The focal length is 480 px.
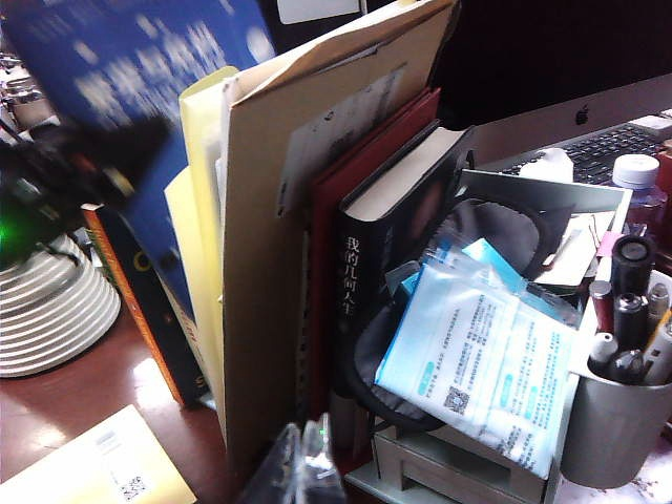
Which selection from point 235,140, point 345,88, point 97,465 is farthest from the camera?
point 97,465

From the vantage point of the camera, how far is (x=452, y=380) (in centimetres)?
24.7

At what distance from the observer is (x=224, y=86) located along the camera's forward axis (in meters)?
0.181

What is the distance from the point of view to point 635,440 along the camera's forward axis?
234 millimetres

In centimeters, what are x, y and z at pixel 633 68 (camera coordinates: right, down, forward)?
(42.5, -26.5, 69.7)

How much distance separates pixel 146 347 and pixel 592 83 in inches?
27.22

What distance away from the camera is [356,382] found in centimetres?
28.1

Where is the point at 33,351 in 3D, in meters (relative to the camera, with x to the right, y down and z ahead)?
(-0.337, 0.110, 0.523)

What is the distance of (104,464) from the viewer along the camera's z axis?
1.355 ft

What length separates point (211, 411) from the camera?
1.527 feet

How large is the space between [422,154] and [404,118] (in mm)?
28

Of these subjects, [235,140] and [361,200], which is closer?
[235,140]

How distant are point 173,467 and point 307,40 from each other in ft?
2.794

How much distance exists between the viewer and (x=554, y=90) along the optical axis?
2.182 ft

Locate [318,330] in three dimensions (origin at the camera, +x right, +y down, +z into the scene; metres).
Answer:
(-0.016, 0.055, 0.326)

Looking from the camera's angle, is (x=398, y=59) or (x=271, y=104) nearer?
(x=271, y=104)

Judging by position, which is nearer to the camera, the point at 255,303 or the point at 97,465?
the point at 255,303

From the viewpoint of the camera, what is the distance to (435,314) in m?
0.262

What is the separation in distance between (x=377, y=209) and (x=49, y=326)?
1.435 ft

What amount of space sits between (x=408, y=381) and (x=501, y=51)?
0.510 m

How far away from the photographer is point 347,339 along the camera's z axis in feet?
0.975

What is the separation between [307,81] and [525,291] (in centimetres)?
16.8

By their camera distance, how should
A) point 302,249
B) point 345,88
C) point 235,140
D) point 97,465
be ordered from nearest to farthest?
point 235,140, point 345,88, point 302,249, point 97,465
